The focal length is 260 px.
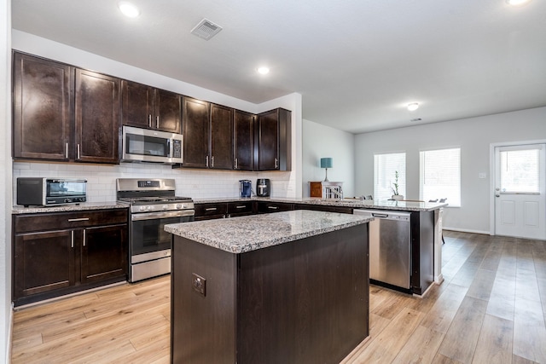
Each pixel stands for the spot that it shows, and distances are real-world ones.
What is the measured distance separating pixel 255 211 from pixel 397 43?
292cm

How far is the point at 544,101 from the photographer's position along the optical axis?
461cm

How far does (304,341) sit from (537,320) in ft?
7.04

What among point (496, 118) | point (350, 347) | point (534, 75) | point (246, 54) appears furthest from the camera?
point (496, 118)

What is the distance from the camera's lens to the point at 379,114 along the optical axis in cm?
563

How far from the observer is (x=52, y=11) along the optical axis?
2.27 meters

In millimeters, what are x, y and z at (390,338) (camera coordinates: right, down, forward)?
(870, 1157, 1894)

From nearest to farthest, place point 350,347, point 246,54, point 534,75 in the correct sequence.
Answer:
point 350,347
point 246,54
point 534,75

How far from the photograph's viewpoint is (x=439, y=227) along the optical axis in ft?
10.0

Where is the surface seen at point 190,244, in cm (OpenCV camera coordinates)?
(-43, 32, 132)

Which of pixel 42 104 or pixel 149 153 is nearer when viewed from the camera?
pixel 42 104

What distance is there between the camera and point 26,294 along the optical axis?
2260 mm

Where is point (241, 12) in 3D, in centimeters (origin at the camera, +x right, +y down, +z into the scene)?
(-28, -150, 225)

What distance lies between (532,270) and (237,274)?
4.16m

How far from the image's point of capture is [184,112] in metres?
3.54

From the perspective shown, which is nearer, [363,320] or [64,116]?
[363,320]

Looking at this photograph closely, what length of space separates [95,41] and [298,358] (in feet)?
11.3

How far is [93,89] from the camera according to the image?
9.14 feet

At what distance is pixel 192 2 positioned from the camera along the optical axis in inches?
84.2

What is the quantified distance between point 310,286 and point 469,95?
4.74 metres

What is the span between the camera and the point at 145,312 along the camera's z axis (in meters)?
2.24

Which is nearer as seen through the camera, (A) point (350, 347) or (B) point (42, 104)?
(A) point (350, 347)

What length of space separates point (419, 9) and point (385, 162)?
5.44 metres
